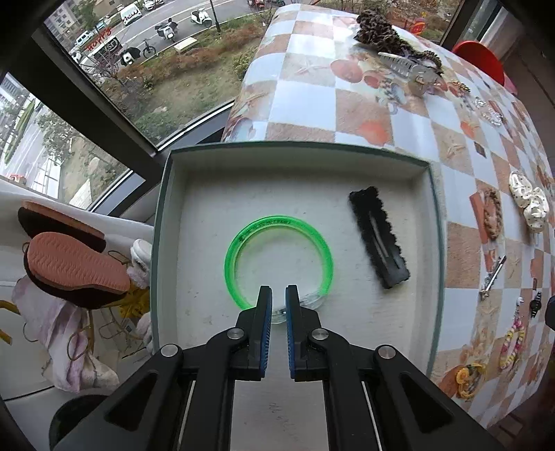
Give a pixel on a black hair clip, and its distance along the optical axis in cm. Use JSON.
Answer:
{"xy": [378, 239], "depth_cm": 15.5}

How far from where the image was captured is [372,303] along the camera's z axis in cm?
15.4

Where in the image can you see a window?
(104, 86)

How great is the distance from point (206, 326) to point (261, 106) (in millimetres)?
210

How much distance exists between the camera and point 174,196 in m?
0.15

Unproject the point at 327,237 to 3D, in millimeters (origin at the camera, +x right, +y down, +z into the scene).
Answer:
(36, 0, 162)

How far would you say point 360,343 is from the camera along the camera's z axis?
5.87 inches

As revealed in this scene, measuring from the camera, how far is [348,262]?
0.16 m

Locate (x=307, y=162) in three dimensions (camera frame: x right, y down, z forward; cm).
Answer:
(2.1, -5.9, 15.9)

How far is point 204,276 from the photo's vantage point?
0.16m

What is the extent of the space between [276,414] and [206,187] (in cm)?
20.8

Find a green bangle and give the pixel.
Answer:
[277, 256]

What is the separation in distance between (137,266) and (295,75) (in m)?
0.58

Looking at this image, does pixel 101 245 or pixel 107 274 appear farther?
pixel 101 245

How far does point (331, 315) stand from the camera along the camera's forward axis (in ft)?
0.50

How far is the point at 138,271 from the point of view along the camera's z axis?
50.3cm

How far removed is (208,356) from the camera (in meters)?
0.07

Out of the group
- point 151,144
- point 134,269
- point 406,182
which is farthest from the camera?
point 151,144

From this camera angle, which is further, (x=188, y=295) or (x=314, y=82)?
(x=314, y=82)

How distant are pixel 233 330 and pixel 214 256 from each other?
9.1 centimetres

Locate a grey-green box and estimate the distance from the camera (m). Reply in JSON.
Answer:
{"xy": [436, 221], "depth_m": 0.133}
